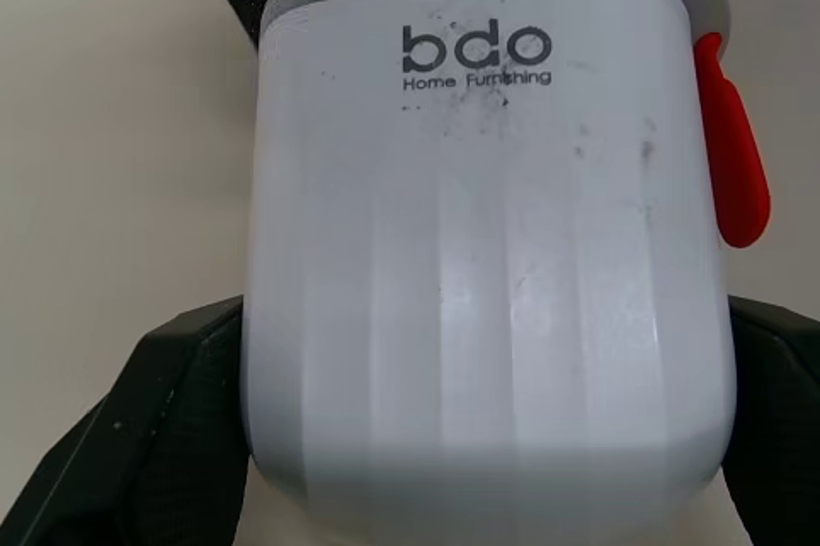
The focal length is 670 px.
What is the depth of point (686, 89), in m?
0.085
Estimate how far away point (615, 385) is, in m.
0.070
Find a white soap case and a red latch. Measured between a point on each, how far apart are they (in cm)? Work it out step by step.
White soap case: at (485, 259), depth ≈ 7.4 cm
Red latch: at (734, 159), depth ≈ 9.7 cm
Gap in the image plane ≈ 4.2 cm
Depth gap = 9.7 - 7.4 = 2.3 cm
Total distance = sqrt(gap in the image plane^2 + depth gap^2) = sqrt(4.2^2 + 2.3^2) = 4.8 cm
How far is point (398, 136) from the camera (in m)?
0.080
